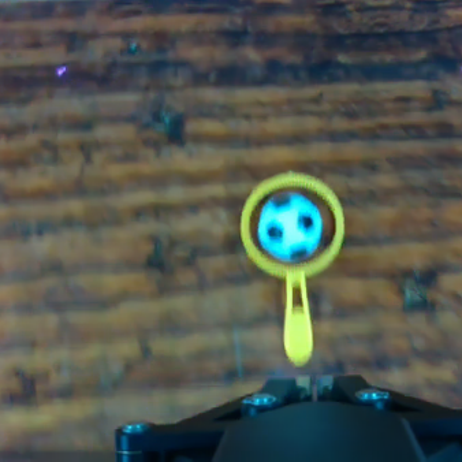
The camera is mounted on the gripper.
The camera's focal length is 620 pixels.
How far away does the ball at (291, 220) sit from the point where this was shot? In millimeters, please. The ball at (291, 220) sits about 330 millimeters away.
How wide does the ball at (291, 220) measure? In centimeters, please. About 3.5 centimeters across.
